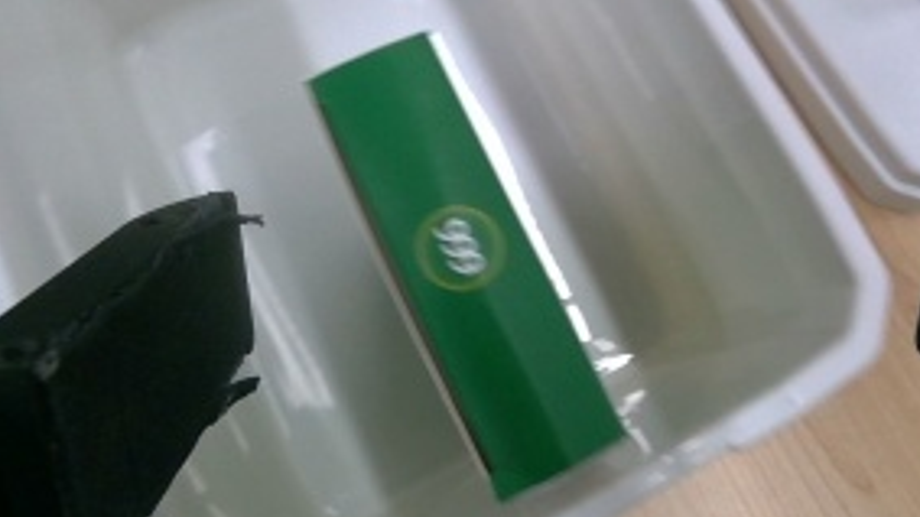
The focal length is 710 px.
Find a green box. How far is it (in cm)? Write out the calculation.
Position in the image: (482, 300)
Opposite edges: (361, 56), (563, 471)
Span in the image = √((563 - 361)² + (471 - 56)²) = 462 px
True span ≈ 9.0 cm
Distance = focal length × true span / span in the image = 710 × 9.0 / 462 = 13.8 cm
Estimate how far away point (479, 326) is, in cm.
13.3
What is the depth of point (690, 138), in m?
0.21
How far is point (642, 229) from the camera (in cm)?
27.5
